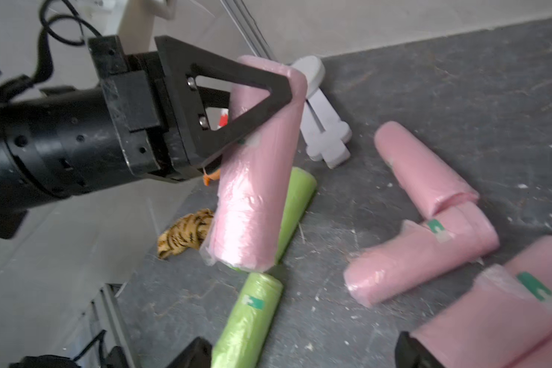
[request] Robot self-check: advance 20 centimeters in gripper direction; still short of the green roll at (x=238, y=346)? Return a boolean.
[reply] False
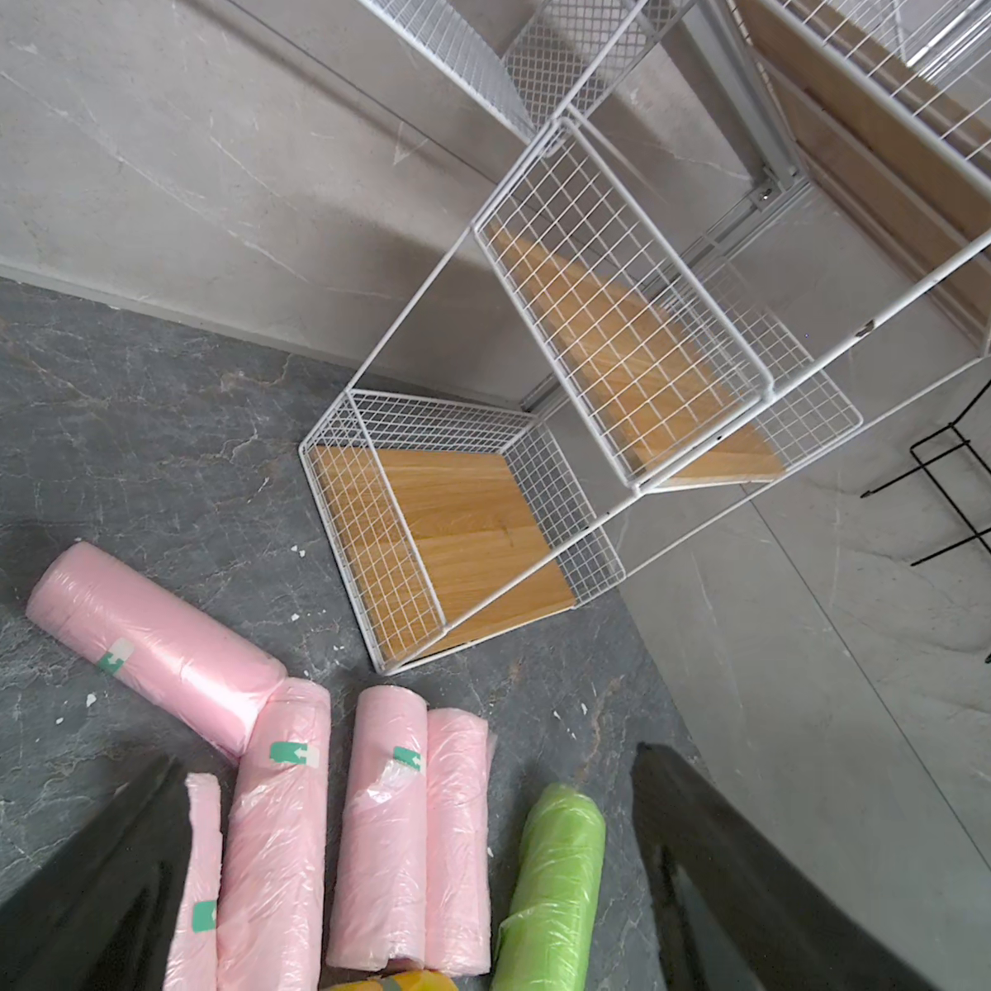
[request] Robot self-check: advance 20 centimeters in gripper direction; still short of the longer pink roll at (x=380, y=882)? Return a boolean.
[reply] False
